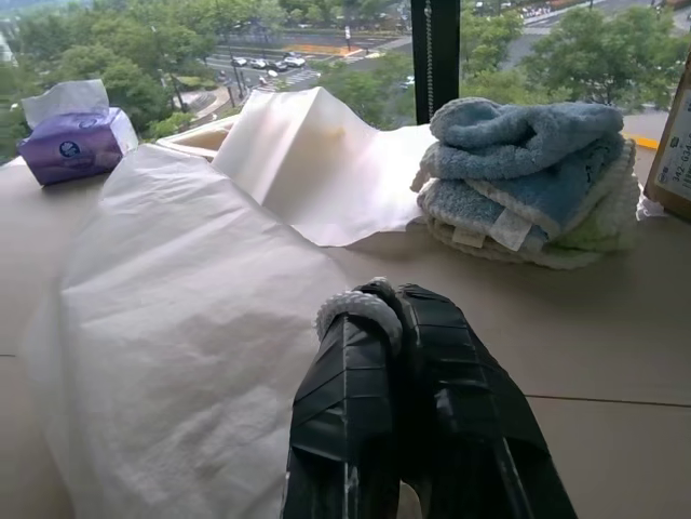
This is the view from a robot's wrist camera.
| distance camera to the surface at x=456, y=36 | 541 mm. |
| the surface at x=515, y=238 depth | 287 mm. |
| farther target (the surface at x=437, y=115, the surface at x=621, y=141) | The surface at x=437, y=115. |
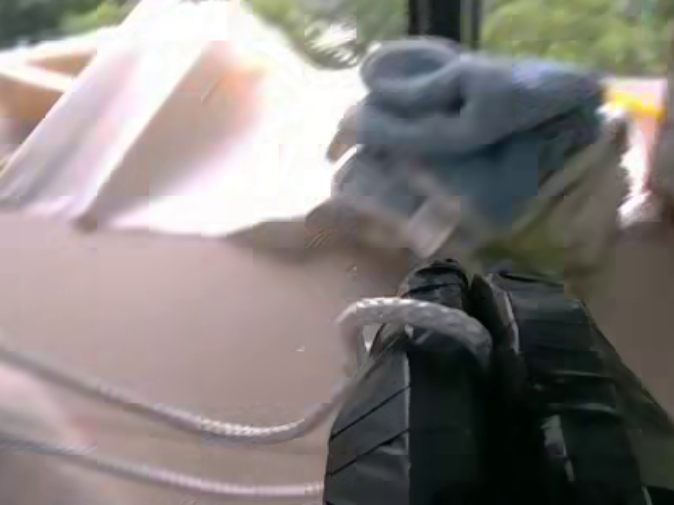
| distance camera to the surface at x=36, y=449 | 275 mm. |
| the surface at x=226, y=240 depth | 368 mm. |
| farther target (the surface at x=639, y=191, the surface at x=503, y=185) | The surface at x=639, y=191. |
